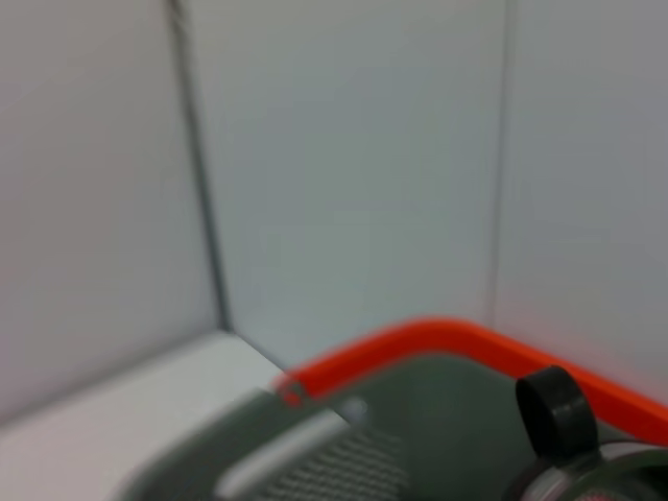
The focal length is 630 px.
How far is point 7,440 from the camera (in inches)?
26.14

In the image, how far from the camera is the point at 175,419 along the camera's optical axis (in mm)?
673

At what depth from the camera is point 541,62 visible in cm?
36.7

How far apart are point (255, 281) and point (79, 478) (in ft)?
0.88

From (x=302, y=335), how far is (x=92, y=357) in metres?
0.24

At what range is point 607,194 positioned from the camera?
0.35 m

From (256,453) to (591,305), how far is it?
22.2cm

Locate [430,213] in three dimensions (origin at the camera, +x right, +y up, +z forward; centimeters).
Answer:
(6.8, 2.9, 47.4)

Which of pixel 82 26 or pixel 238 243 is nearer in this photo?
pixel 82 26

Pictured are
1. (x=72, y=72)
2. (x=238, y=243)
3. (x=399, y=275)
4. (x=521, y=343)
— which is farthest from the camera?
(x=238, y=243)

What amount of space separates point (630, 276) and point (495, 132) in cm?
12.1

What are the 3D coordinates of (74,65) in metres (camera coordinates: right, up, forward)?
(-0.254, 0.179, 0.609)

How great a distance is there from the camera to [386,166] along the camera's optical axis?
49.9cm

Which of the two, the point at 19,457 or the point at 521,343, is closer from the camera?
the point at 521,343

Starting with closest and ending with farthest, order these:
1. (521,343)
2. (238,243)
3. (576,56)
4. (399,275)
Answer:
(576,56), (521,343), (399,275), (238,243)

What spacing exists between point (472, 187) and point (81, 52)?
0.41 metres

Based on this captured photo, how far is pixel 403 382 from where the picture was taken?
44.4 cm

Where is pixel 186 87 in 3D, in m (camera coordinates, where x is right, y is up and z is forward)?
(-0.164, 0.176, 0.677)

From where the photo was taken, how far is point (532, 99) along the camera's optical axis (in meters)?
0.38

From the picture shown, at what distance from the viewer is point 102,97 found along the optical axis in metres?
0.63

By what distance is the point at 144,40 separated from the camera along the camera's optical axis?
63.7cm

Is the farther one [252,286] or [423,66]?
[252,286]

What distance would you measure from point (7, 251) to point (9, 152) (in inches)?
3.87
